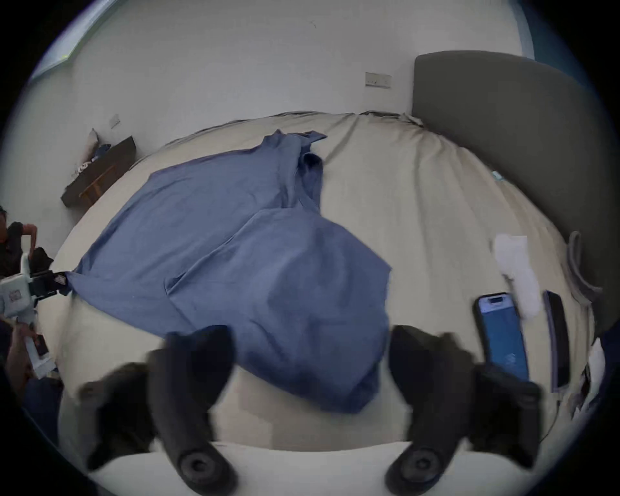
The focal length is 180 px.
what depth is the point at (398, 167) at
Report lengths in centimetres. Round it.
34
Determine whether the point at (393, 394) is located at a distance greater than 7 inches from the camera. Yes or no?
no
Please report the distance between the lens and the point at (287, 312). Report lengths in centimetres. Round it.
13
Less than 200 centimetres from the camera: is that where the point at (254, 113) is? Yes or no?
yes
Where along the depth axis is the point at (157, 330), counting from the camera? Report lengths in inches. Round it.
6
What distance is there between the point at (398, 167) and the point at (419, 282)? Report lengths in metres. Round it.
0.29
